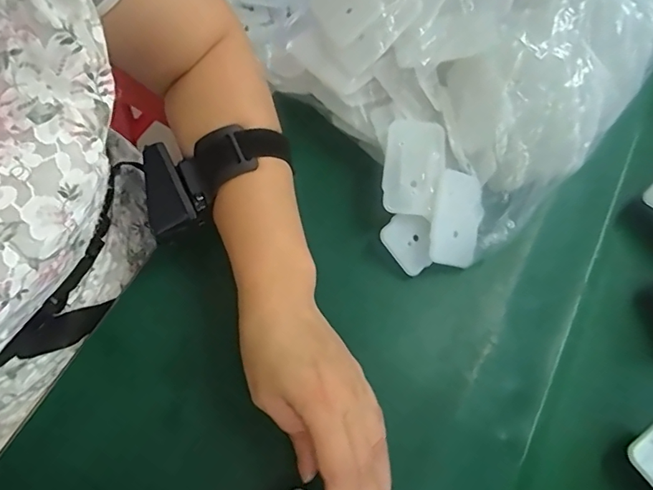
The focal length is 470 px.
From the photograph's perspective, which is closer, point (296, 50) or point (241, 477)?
point (241, 477)

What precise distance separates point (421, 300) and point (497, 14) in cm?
20.5

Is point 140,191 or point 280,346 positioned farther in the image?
point 140,191

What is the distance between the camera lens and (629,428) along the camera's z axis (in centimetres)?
33.7

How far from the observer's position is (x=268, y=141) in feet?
1.032

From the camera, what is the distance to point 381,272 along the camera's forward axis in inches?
13.82

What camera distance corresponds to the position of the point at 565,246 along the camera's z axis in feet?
1.224

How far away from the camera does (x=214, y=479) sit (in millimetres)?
305

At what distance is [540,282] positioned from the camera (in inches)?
14.23

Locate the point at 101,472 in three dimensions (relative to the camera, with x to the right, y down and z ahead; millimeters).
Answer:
(-147, 148, 304)

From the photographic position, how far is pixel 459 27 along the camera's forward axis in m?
0.321

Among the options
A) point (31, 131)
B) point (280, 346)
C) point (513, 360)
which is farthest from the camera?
point (513, 360)

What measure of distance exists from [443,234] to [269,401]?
0.170m

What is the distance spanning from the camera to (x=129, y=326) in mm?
332

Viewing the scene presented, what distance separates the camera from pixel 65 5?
0.189 m

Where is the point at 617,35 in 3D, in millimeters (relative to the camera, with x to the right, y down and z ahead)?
(204, -147, 327)

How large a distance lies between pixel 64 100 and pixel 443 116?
0.253 meters

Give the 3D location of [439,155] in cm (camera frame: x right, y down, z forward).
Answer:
(8.4, -6.6, 34.5)

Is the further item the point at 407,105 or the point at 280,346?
the point at 407,105

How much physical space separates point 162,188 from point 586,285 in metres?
0.326

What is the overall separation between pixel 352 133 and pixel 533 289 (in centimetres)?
18.5

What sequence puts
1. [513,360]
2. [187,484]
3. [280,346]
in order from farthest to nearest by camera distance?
1. [513,360]
2. [187,484]
3. [280,346]

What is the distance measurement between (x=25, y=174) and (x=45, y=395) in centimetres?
18.2
